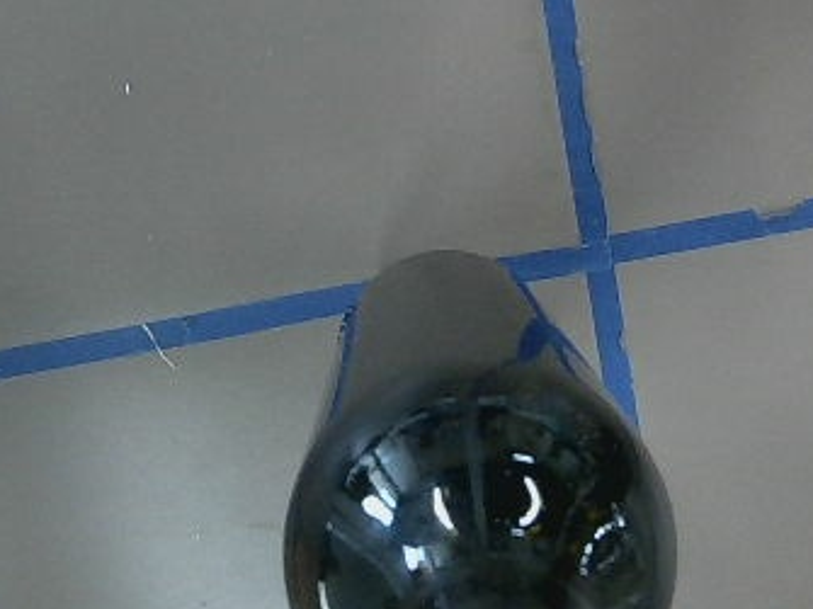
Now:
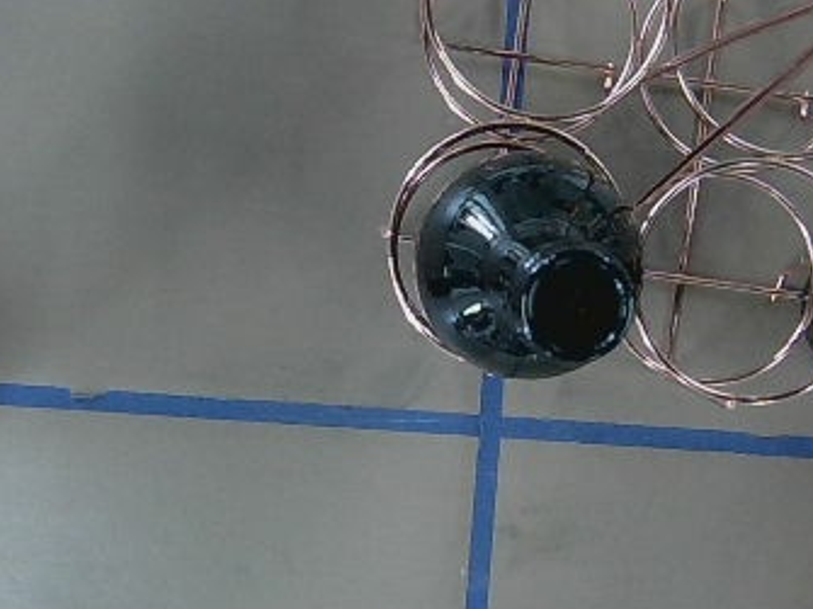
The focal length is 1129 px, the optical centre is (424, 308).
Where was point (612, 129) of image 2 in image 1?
out of view
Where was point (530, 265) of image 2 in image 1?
out of view
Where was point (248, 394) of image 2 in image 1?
out of view
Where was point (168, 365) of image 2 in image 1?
out of view
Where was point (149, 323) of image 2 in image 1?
out of view
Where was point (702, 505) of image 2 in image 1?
out of view
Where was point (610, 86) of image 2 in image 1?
out of view
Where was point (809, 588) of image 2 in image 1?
out of view
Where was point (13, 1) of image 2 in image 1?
out of view
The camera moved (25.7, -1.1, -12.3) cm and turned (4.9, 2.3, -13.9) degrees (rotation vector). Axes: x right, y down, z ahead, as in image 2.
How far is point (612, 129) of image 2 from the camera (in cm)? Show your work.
Match in image 1: out of view, so can't triangulate
Depth: about 50.7 cm
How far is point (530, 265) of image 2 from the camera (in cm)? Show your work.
Match in image 1: out of view, so can't triangulate
Depth: about 25.9 cm
